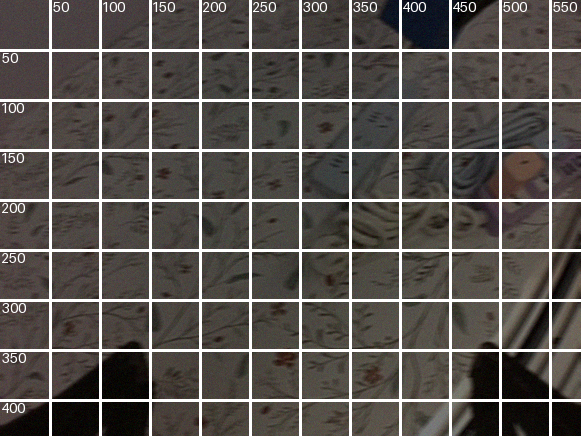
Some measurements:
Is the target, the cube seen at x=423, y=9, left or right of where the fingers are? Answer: right
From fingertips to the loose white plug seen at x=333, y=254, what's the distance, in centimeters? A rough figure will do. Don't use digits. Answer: twenty-two centimetres
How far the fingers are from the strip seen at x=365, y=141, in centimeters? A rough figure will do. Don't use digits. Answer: thirty-two centimetres
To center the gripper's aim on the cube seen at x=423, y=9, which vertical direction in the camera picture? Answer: up
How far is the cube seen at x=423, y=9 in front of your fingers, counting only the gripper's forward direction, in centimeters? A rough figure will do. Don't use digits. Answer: twenty-six centimetres
